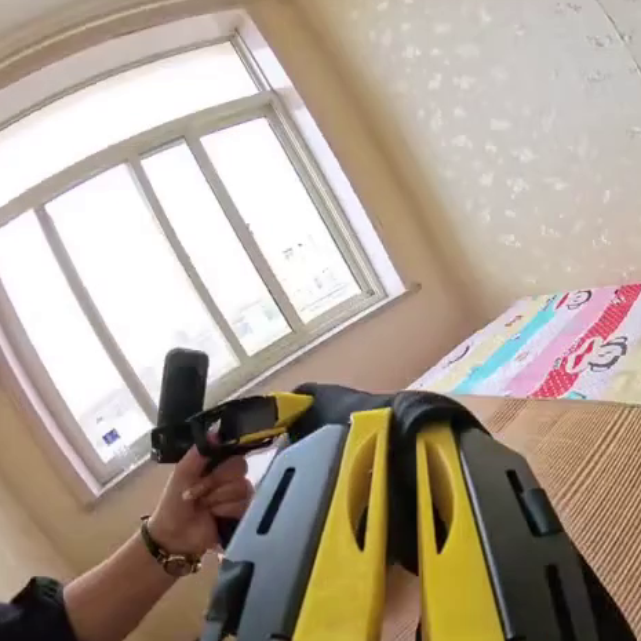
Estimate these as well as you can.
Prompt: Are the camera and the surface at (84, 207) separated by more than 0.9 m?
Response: yes

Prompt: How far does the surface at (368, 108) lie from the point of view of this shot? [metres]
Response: 1.97 m

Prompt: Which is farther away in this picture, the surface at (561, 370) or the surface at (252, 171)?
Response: the surface at (252, 171)

